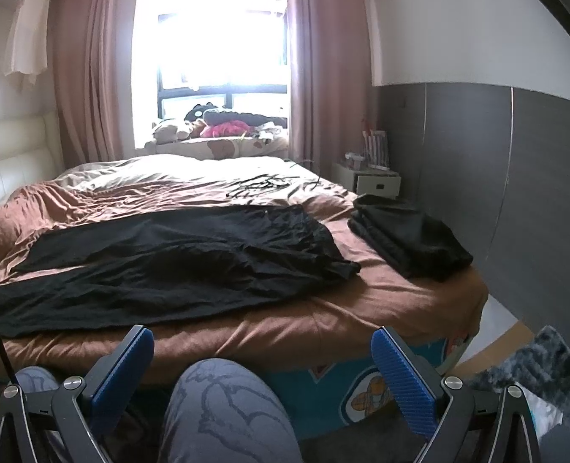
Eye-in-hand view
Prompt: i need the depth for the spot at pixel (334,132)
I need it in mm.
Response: 1701 mm

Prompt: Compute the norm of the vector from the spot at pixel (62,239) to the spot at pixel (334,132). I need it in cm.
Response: 165.7 cm

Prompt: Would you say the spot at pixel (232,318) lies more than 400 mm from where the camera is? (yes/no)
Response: no

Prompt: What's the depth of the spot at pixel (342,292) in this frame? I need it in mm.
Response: 348 mm

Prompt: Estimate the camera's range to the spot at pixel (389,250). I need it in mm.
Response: 438 mm

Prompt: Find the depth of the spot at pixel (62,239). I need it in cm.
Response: 45.8 cm

